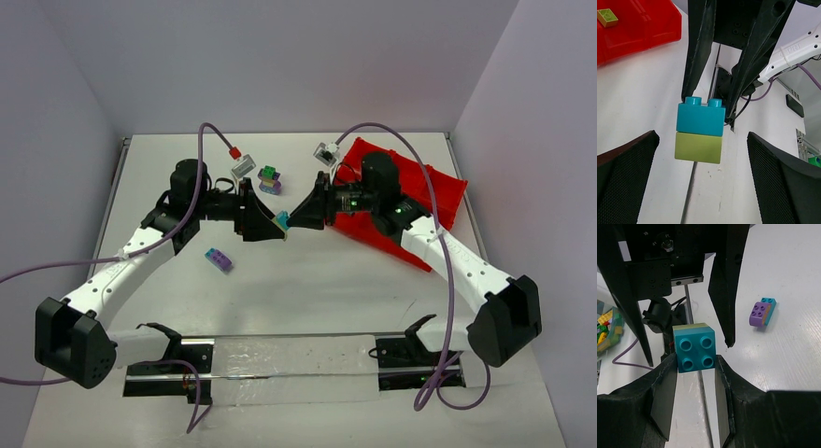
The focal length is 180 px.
Input: Looking at this photo, is the teal lego seen at x=695, y=348 farther from the camera than the point at x=678, y=319? Yes or no?
Output: No
Input: Okay, the point at x=607, y=355 versus the point at x=666, y=408: which one's closer to the camera? Answer in a sentence.
Output: The nearer one is the point at x=666, y=408.
Input: Measure the teal lego seen at x=695, y=348 to the point at x=695, y=254, straight line. Tell me briefly.
Output: Just about 8.6 cm.
Input: Pick the nearer of the point at x=602, y=321 and the point at x=719, y=378. Tell me briefly.
Output: The point at x=719, y=378, it seems.
Input: Guess how far the point at x=755, y=313 is from the lens. Answer in a sentence.
Output: The camera is 42.0 cm from the point at x=755, y=313.
Input: The point at x=695, y=254: less than 40 cm from camera? Yes or no?
Output: Yes
